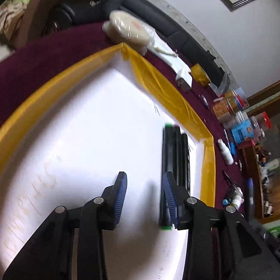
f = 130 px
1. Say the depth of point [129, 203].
122 millimeters
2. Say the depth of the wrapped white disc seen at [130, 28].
188 millimeters
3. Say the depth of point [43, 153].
88 millimeters
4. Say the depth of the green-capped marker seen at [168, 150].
172 millimeters
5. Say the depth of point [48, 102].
87 millimeters
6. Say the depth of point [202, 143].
240 millimeters
